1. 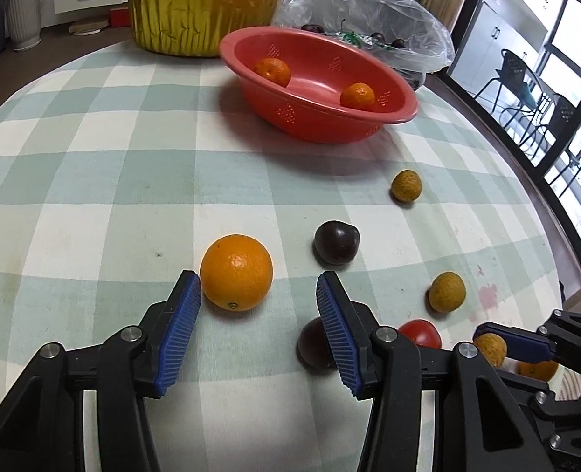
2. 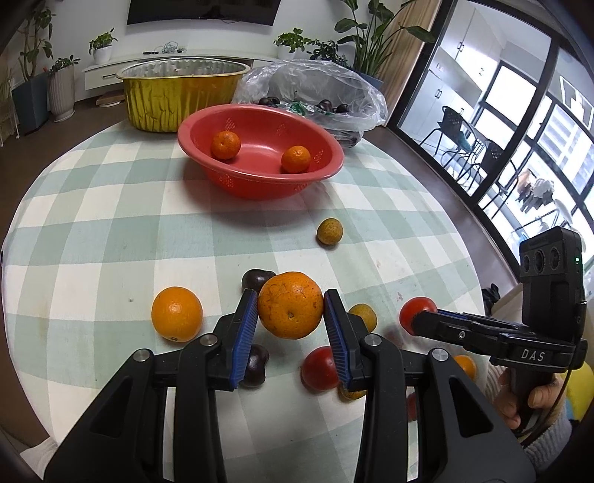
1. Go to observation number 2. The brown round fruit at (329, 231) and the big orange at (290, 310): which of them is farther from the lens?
The brown round fruit, it's more distant.
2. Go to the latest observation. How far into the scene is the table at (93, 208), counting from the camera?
Somewhere near 18.0 centimetres.
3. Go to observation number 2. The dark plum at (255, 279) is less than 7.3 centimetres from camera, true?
No.
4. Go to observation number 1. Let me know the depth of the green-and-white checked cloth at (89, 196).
15.6 centimetres from the camera.
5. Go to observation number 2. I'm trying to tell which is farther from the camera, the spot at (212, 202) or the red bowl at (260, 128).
It would be the red bowl at (260, 128).
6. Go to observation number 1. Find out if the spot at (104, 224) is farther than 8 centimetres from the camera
Yes.
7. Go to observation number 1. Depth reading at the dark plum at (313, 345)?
12.8 centimetres.
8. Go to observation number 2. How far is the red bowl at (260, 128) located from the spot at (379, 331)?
Approximately 30.9 centimetres.
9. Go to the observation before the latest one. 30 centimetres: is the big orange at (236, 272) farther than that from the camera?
No.
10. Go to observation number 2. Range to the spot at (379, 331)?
Roughly 18.6 centimetres from the viewpoint.
